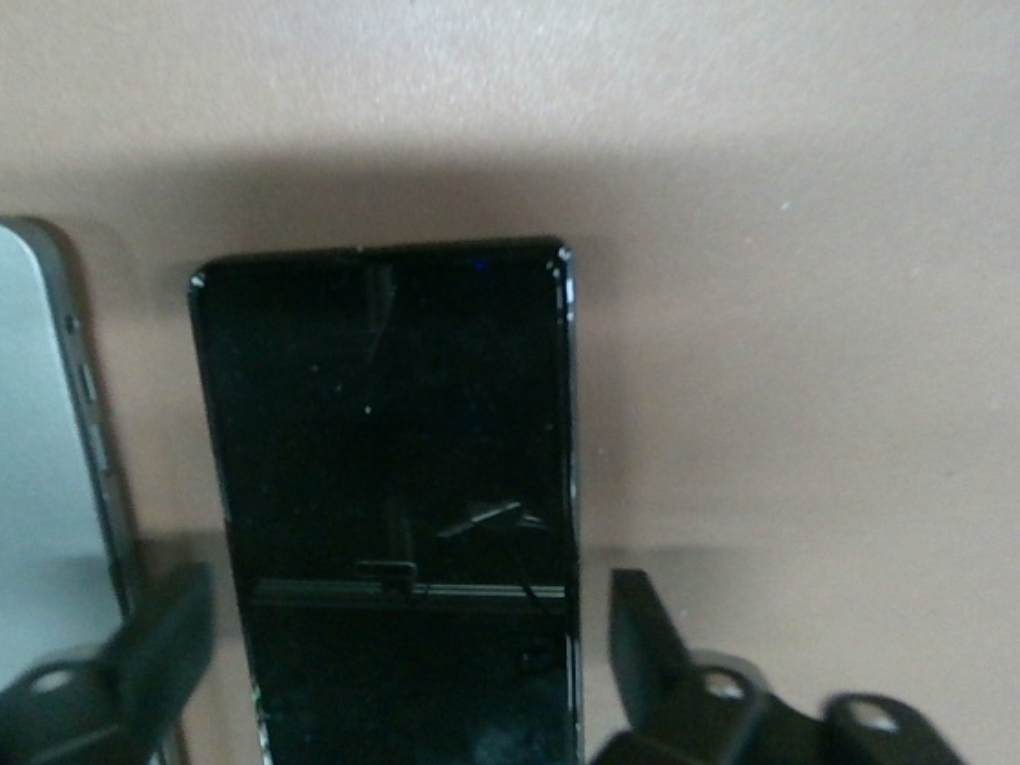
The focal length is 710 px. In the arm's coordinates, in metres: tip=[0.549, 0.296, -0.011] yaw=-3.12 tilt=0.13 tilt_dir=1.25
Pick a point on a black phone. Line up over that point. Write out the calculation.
Black phone: at (390, 476)
Spot straight below the gripper: (419, 587)
Offset right in the picture ≈ -0.003 m
Offset up in the picture ≈ 0.036 m
Picture right, in the arm's axes = (cos(yaw), sin(yaw)) = (cos(-3.12), sin(-3.12)) = (-1.000, -0.022)
Picture up, in the arm's axes = (-sin(yaw), cos(yaw)) = (0.022, -1.000)
Move = offset right × picture right + offset up × picture up = -0.003 × (-1.000, -0.022) + 0.036 × (0.022, -1.000) = (0.004, -0.036) m
Goal = tip + move = (0.549, 0.296) + (0.004, -0.036) = (0.553, 0.260) m
Length of the move = √(0.004² + (-0.036)²) = 0.036 m
Already lined up (within 0.02 m)? 0.036 ≥ 0.02, so no
